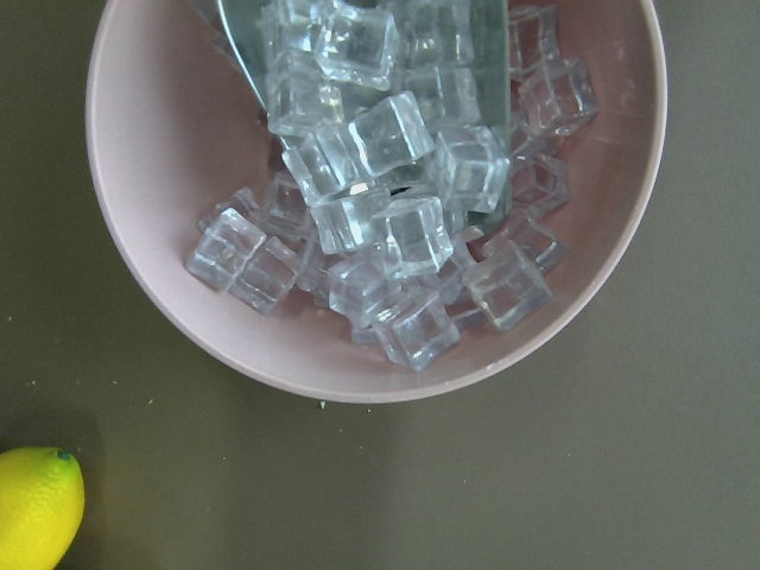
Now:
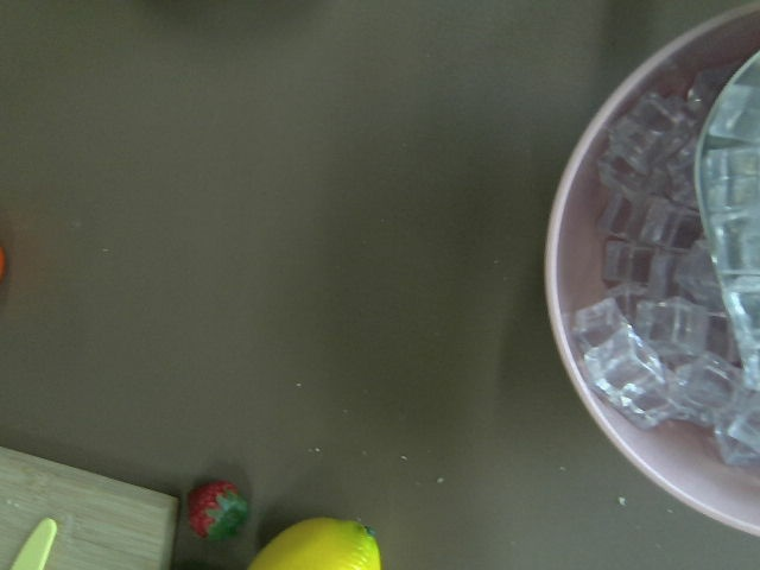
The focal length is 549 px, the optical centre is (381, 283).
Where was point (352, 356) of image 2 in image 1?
[58, 284]
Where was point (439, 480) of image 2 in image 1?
[150, 402]
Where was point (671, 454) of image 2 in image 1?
[290, 337]
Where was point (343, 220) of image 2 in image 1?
[38, 143]
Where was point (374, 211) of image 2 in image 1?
[66, 132]
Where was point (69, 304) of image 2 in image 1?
out of view
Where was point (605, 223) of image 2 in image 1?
[260, 118]
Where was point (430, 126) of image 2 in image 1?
hidden
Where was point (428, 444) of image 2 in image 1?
[137, 367]
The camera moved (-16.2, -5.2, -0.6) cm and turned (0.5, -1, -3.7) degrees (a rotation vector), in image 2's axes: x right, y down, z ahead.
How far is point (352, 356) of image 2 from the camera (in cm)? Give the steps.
In image 1: (58, 284)
Lens distortion: small
With the camera's turn undone = (58, 284) rotated by (-0.5, 1, 3.7) degrees = (71, 268)
Disparity in x = 71 − 352 = -281 px
Pixels from centre = 71 − 381 = -310 px
Depth = (focal length × move right − pixels from centre × move ahead) ÷ disparity = (549 × (-16.2) − (-310) × (-0.6)) ÷ (-281) = (-8893.8 − 186) ÷ (-281) = -9079.8 ÷ (-281) = 32.3 cm
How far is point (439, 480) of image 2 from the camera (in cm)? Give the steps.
In image 1: (150, 402)
Lens distortion: small
With the camera's turn undone = (150, 402) rotated by (-0.5, 1, 3.7) degrees = (153, 391)
Disparity in x = 153 − 439 = -286 px
Pixels from centre = 153 − 381 = -228 px
Depth = (focal length × move right − pixels from centre × move ahead) ÷ disparity = (549 × (-16.2) − (-228) × (-0.6)) ÷ (-286) = (-8893.8 − 136.8) ÷ (-286) = -9030.6 ÷ (-286) = 31.6 cm
